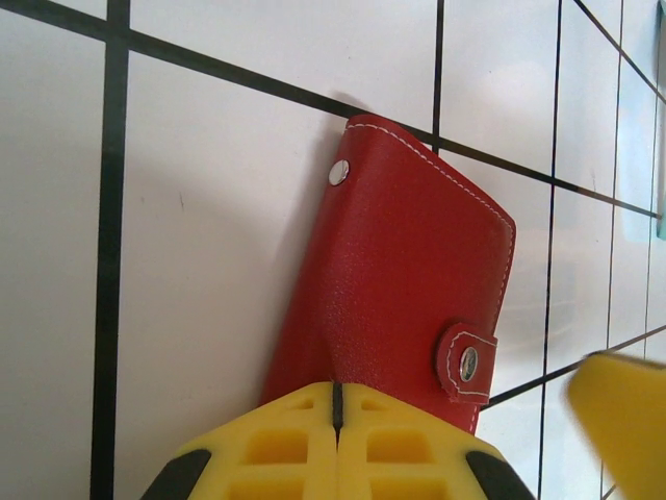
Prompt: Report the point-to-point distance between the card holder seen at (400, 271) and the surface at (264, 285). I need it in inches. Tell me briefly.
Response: distance from the card holder seen at (400, 271) to the surface at (264, 285) is roughly 1.4 in

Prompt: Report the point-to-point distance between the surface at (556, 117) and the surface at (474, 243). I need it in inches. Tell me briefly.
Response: distance from the surface at (556, 117) to the surface at (474, 243) is roughly 5.0 in

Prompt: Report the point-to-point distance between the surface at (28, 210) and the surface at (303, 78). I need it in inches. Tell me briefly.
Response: distance from the surface at (28, 210) to the surface at (303, 78) is roughly 2.7 in

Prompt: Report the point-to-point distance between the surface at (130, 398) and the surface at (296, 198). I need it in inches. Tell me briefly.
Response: distance from the surface at (130, 398) to the surface at (296, 198) is roughly 2.3 in

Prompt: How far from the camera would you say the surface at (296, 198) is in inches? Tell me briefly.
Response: Seen from the camera, the surface at (296, 198) lies at a depth of 4.1 in.

